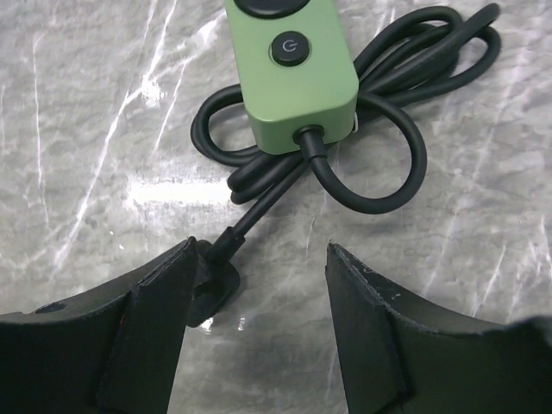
Question: Is the miss distance between the gripper's straight path and the green power strip at most 40mm?
1) Yes 2) No
Answer: 2

Question: Assuming the gripper does not move, does the power button need to slide leftward to line up with it?
1) No 2) Yes
Answer: 2

Question: Quick check: if the gripper pushes 80mm straight ahead, do the fingertips stop short of the green power strip?
1) Yes 2) No
Answer: 2

